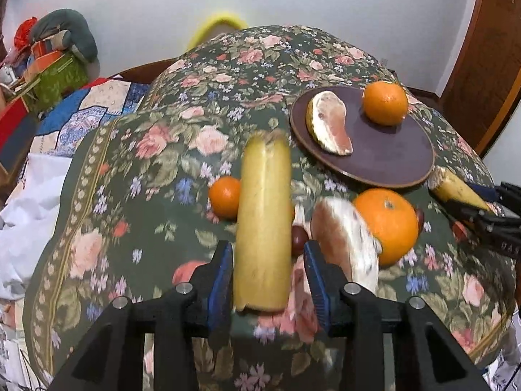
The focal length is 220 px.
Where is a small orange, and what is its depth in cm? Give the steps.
Location: (226, 197)
Edges: (221, 219), (226, 175)
Apparent size = √((226 - 221)² + (219 - 175)²) = 44 px
True size ≈ 3.5 cm
Distance from the camera = focal length · true size / apparent size = 220 · 3.5 / 44 = 17.5 cm
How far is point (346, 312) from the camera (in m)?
0.067
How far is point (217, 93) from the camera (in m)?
0.383
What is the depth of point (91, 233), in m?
0.173
